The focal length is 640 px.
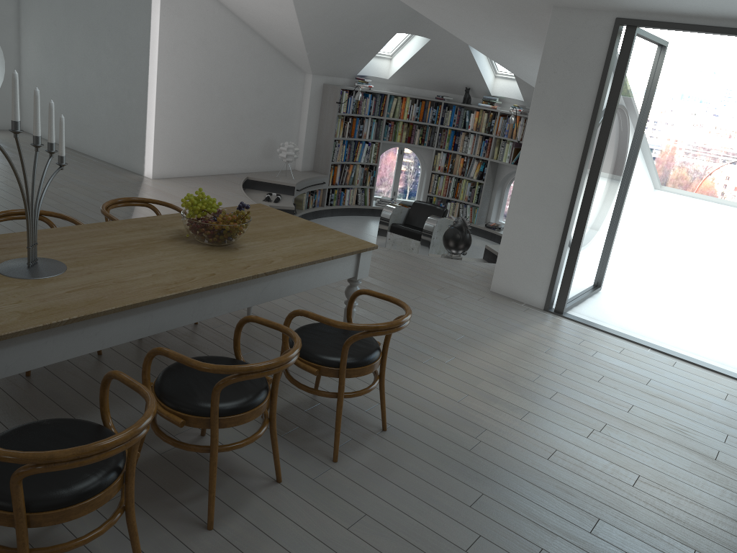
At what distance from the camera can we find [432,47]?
9473 mm

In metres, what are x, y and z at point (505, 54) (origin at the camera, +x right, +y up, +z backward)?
(1.35, 2.00, -6.30)

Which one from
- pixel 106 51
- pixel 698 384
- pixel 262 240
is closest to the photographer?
pixel 262 240

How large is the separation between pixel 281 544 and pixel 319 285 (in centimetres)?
142

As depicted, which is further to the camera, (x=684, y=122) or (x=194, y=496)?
(x=684, y=122)

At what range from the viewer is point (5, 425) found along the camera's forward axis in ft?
9.66

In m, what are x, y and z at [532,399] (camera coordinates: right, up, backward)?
(1.02, -0.88, -3.95)

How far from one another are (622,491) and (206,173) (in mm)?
6924

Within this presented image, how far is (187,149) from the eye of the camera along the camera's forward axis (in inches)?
328

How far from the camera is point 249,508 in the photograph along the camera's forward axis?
266cm

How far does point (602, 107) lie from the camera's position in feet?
16.6

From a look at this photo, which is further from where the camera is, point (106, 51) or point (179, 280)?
point (106, 51)

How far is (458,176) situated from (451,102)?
1.19 meters

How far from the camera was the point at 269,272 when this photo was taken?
10.2 feet

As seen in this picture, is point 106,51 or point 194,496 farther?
point 106,51

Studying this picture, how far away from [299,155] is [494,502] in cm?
774

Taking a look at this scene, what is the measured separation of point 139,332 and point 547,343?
321cm

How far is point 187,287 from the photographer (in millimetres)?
2746

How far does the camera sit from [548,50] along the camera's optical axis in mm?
5175

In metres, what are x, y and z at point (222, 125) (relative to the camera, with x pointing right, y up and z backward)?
(-1.99, 1.79, -8.67)

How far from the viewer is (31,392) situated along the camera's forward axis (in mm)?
3221

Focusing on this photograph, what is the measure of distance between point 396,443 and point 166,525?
3.99ft

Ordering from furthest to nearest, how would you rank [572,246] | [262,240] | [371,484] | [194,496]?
1. [572,246]
2. [262,240]
3. [371,484]
4. [194,496]
